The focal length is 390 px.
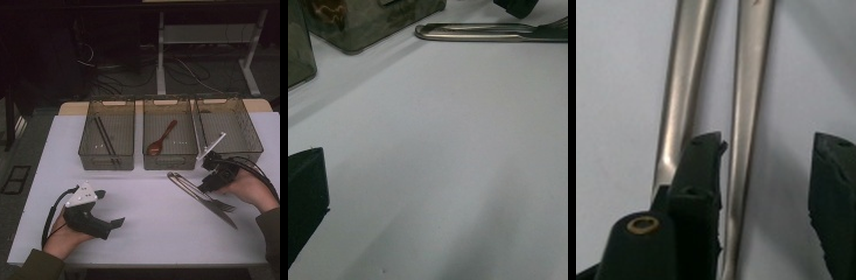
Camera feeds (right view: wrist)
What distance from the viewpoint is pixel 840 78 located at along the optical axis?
122mm

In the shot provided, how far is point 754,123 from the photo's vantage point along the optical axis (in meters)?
0.124

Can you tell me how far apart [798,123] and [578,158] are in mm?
74

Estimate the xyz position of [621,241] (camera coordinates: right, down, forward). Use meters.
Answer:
(-0.016, 0.017, 0.065)

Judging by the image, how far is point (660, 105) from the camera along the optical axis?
0.129 m

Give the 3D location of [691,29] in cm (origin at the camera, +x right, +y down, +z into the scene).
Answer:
(-0.8, -3.7, 12.7)

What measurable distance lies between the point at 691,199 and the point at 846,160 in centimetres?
3.5

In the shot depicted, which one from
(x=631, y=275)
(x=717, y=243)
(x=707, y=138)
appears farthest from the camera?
(x=707, y=138)

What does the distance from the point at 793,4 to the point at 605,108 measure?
7.2 cm

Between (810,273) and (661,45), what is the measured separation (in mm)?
89

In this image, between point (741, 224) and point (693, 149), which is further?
point (741, 224)

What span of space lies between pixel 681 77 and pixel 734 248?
0.058 m

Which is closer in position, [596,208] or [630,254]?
[630,254]

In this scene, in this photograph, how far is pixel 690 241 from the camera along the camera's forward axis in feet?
0.240

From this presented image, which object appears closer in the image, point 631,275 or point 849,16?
point 631,275

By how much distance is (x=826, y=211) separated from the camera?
0.085 meters

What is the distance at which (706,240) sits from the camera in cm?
7.3

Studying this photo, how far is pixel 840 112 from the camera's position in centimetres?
12.2

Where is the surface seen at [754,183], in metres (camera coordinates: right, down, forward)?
(0.012, 0.014, 0.124)

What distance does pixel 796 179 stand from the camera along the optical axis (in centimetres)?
12.2

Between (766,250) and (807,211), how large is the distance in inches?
0.70

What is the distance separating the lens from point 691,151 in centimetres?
9.1

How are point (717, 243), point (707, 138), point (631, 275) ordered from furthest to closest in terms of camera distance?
point (707, 138) → point (717, 243) → point (631, 275)
